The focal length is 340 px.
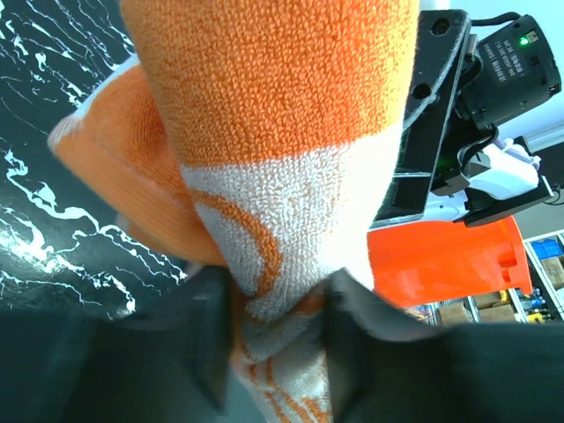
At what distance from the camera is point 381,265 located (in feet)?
2.21

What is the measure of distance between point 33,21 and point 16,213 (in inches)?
8.61

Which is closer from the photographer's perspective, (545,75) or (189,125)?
(189,125)

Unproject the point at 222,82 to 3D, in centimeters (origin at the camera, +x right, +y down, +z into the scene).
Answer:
(-1.4, -3.0, 7.6)

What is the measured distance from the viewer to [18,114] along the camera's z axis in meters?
0.31

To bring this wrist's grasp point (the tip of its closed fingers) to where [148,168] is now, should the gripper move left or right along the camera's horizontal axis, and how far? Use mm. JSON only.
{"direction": "left", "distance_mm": 39}

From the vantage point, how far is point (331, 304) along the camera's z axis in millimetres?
90

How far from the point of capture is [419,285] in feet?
2.21

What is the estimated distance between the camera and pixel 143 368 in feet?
0.14

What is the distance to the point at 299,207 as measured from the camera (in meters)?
0.09

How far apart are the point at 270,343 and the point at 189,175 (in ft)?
0.19

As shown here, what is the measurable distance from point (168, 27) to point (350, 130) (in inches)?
1.83

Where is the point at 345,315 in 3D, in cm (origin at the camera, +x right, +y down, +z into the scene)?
(1.5, 2.3, 8.0)

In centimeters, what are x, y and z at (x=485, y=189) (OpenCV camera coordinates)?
(26.5, -3.3, 44.7)

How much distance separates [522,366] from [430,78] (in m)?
0.15

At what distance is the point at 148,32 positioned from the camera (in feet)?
0.25

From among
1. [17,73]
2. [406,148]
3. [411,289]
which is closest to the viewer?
[406,148]

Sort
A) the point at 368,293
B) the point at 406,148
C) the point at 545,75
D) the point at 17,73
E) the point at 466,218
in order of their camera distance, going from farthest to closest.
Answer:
the point at 466,218
the point at 17,73
the point at 545,75
the point at 406,148
the point at 368,293

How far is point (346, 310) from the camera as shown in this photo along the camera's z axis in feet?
0.27

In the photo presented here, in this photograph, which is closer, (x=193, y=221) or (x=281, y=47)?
(x=281, y=47)

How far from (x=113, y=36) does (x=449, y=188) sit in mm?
453

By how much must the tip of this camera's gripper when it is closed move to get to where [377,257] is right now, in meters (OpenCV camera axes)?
(0.189, 0.066, 0.531)

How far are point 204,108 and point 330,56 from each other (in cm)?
3.1

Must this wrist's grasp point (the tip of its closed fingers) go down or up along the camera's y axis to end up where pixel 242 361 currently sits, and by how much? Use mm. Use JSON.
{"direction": "down", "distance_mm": 34}

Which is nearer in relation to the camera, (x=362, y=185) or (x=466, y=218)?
(x=362, y=185)

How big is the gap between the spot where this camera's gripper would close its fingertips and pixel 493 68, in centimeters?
19.6

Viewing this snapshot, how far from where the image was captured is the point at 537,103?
228 millimetres
